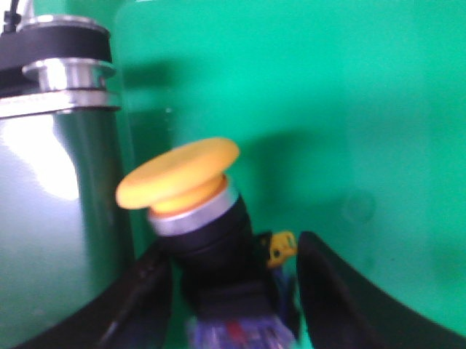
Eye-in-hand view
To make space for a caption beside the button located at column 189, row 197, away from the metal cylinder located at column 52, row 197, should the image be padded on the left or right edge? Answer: Right
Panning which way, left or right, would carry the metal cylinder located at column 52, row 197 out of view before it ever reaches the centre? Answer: Right
